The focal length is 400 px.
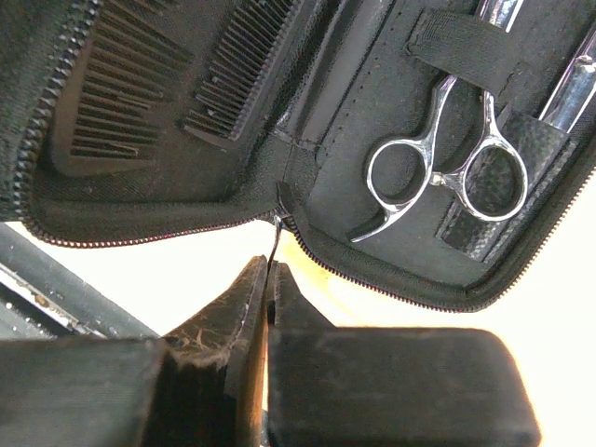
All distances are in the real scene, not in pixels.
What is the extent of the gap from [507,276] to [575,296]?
0.143 ft

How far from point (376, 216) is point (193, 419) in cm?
11.0

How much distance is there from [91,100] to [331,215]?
3.52 inches

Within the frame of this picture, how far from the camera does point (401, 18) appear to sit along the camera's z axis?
13.1 cm

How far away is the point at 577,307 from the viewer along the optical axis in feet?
0.55

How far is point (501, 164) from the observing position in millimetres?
139

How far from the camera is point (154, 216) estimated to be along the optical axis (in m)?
0.10

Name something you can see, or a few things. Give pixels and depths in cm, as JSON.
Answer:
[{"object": "black zip case", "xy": [352, 112], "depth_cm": 13.7}, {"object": "silver scissors", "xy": [445, 177], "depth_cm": 14.1}]

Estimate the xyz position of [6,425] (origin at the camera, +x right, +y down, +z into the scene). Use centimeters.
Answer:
(-2.2, 1.5, 2.9)

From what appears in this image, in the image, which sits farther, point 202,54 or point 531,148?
point 531,148

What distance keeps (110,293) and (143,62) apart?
12.8 cm

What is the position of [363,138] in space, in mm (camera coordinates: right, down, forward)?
(23, -30, 140)

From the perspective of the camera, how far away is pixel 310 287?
0.574 ft

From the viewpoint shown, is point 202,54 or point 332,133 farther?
point 332,133

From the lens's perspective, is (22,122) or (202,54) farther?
(202,54)

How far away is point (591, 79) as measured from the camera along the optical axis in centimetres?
13.7

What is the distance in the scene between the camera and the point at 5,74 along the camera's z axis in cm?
6.3

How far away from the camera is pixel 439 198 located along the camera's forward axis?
0.14 metres
